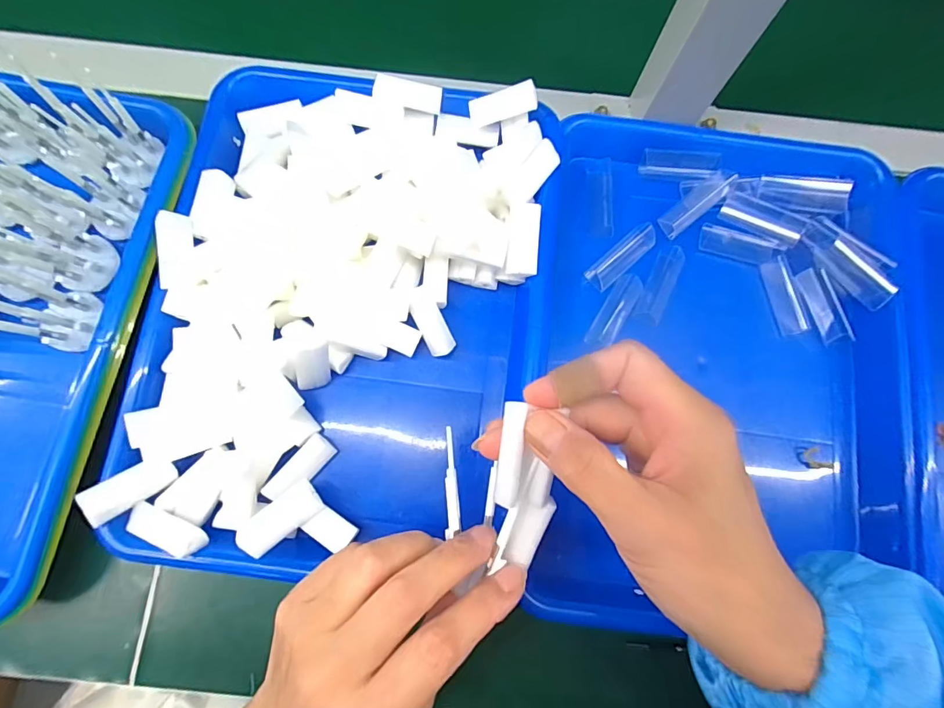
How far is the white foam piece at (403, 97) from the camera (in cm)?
31.3
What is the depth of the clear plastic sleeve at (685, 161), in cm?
32.9
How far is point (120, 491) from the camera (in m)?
0.258
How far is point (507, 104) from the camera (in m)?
0.301
